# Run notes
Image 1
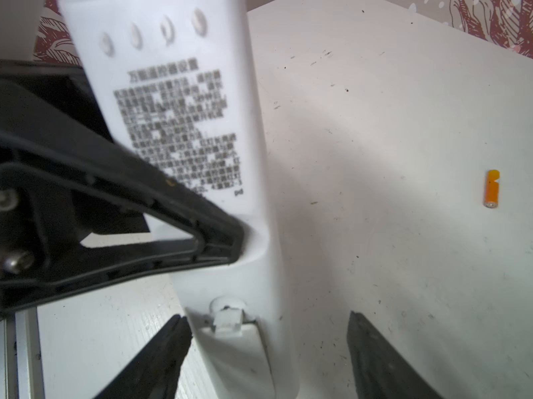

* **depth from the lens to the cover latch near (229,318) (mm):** 94
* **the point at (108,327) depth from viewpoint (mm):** 209
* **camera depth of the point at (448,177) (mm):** 253
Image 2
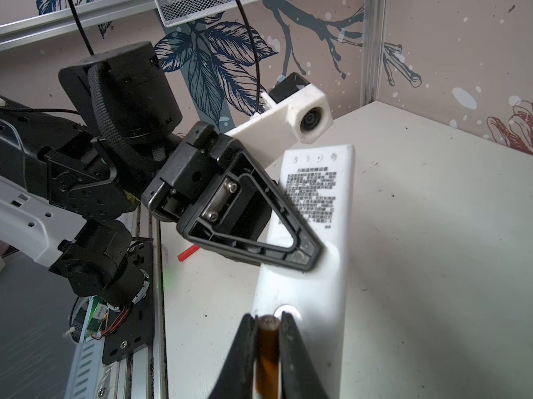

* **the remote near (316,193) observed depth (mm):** 134
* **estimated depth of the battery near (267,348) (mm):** 90
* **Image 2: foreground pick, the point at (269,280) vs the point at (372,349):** point at (269,280)
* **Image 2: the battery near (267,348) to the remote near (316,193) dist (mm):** 79
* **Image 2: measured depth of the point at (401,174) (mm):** 456
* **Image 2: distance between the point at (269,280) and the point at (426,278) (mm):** 293
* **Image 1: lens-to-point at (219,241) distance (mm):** 78
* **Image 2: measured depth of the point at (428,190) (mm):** 413
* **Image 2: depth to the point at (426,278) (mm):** 310
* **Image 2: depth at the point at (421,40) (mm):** 549
